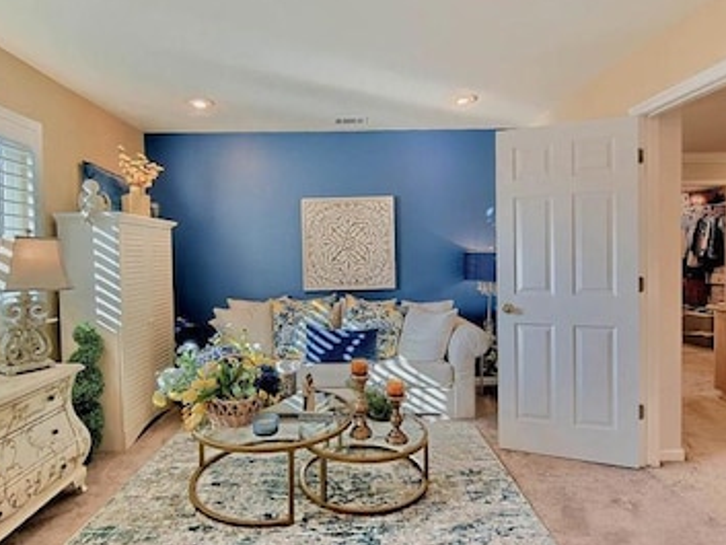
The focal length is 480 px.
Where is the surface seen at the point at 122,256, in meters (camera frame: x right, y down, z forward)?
(-1.59, -0.11, 3.08)

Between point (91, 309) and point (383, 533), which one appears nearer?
point (383, 533)

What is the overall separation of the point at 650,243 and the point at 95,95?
12.6 feet

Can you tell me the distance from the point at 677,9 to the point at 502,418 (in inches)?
95.0

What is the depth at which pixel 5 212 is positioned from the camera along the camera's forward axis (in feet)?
8.70

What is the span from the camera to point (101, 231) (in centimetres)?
303

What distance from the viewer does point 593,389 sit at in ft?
9.82

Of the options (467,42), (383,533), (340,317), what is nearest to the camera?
(383,533)

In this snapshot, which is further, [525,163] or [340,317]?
[340,317]

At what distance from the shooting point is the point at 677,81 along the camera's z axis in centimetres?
255

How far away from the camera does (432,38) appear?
102 inches

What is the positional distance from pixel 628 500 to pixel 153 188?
436cm

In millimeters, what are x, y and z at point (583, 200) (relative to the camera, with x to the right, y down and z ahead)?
(1293, -433, 2950)

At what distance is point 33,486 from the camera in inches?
84.0

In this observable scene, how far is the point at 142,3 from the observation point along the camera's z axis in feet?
7.03

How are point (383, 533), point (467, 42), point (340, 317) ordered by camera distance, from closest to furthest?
point (383, 533) < point (467, 42) < point (340, 317)

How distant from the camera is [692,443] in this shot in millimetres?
3301

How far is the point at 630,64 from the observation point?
2.92 meters

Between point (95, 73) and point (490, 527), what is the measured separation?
11.2 feet

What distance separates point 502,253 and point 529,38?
127cm

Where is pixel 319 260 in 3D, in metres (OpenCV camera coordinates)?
(-0.43, -0.12, 4.59)

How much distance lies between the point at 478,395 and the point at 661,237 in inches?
81.0
